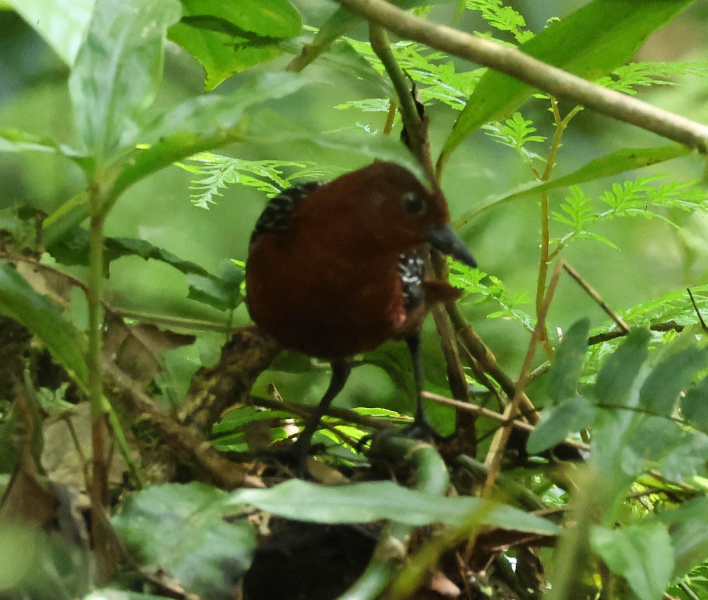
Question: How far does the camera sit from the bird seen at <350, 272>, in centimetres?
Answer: 47.4 cm.

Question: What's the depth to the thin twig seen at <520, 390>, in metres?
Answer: 0.384 m.

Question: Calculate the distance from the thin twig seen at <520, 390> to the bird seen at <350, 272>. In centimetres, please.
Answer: 12.0 cm.

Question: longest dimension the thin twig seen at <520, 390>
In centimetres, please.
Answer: 9.3 cm.

